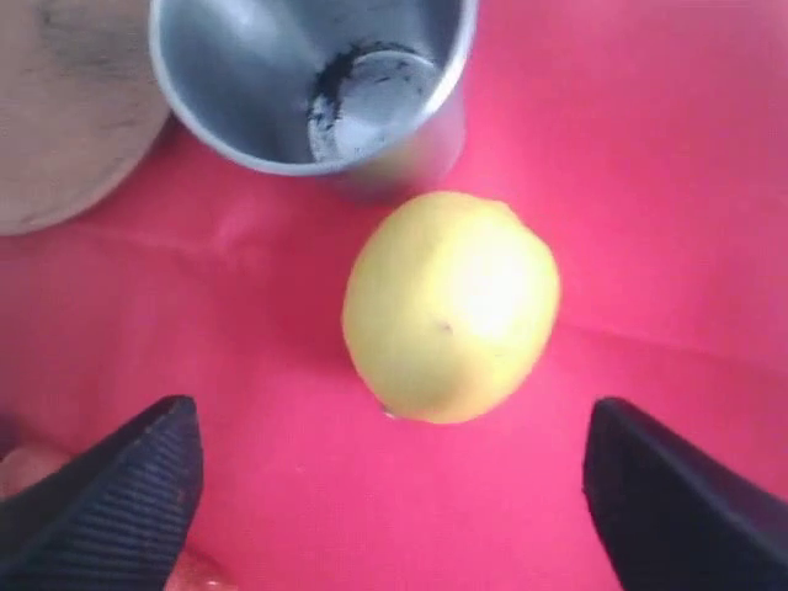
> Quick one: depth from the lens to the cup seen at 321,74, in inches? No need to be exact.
9
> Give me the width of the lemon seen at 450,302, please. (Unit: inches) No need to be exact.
2
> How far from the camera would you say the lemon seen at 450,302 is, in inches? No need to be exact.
6
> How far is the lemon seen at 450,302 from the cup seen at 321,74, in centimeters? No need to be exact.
11
